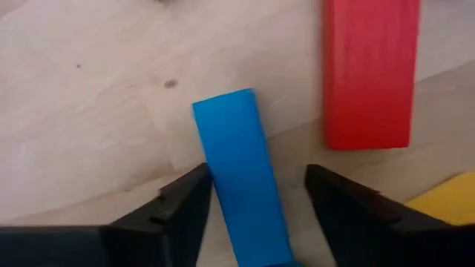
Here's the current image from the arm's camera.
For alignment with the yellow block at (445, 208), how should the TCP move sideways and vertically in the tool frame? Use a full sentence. Aligning the claw with the yellow block at (445, 208) in the gripper's frame takes 6.9 cm right and 0.2 cm down.
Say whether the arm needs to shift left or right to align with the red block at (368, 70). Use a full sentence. Measured against the claw, the red block at (368, 70) lies right.
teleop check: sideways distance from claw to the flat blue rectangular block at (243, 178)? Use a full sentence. The side offset from the fingertips to the flat blue rectangular block at (243, 178) works out to 0.9 cm left.
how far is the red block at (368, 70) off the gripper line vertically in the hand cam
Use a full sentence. The up/down offset of the red block at (368, 70) from the tool axis, in the gripper's own frame, is 4.9 cm up.
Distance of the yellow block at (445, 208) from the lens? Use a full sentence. The yellow block at (445, 208) lies at roughly 9.2 cm from the camera.
